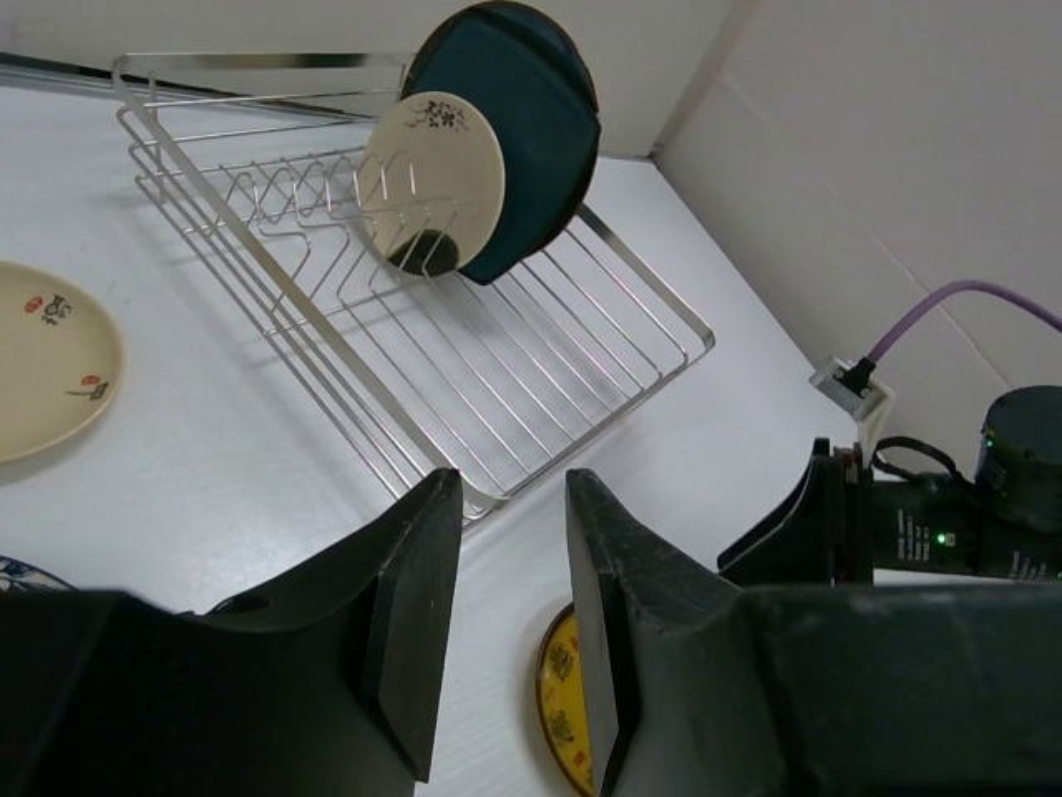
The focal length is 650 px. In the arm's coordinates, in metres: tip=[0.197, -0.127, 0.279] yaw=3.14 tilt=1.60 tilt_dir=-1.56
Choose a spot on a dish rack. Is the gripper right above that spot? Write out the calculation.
Dish rack: pixel (443, 372)
Where the gripper would land: (297, 748)
Gap right in the image: about 0.055 m
Gap up in the image: about 0.294 m
Image right, in the arm's axes = (cos(yaw), sin(yaw)) = (cos(3.14), sin(3.14)) = (-1.000, 0.002)
Image up, in the arm's axes = (-sin(yaw), cos(yaw)) = (-0.002, -1.000)
Move = gap right * image right + gap up * image up = 0.055 * (-1.000, 0.002) + 0.294 * (-0.002, -1.000) = (-0.056, -0.294) m
New position = tip + move = (0.197, -0.127) + (-0.056, -0.294) = (0.141, -0.421) m
Length of the move = sqrt((-0.056)^2 + (-0.294)^2) = 0.299 m
Lined up (within 0.02 m)? 0.299 >= 0.02, so no
